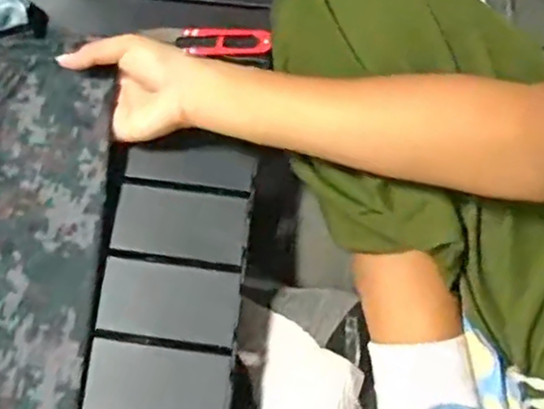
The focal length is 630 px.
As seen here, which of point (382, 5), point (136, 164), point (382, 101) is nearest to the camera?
point (382, 101)

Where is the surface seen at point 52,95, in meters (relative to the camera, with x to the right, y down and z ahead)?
(-0.178, -0.088, 0.489)

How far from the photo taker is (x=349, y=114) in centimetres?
41.9

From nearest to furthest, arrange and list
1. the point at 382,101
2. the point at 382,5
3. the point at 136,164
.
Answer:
the point at 382,101 → the point at 382,5 → the point at 136,164

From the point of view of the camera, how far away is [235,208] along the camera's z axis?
497 millimetres

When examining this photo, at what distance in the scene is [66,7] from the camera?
1.804 ft

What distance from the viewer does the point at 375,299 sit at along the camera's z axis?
52.8 cm

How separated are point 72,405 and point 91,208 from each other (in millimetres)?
136

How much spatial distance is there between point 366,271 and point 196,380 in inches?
6.49

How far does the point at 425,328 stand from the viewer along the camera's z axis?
50.1cm

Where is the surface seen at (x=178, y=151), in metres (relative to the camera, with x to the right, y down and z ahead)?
(-0.077, -0.044, 0.507)

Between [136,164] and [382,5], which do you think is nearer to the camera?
[382,5]

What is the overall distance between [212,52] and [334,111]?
15.5 centimetres

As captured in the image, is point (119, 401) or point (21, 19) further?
point (21, 19)

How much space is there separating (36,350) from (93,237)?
0.086m

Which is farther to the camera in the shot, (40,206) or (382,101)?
(40,206)

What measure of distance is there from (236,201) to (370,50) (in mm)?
155

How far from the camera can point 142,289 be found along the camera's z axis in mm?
478

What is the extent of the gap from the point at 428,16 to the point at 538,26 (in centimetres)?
18.7

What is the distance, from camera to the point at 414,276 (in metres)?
0.513

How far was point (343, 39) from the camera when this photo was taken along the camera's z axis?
0.447 m

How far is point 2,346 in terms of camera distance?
451 millimetres

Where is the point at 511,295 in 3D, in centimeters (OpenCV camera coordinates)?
(16.3, 6.0, 46.3)
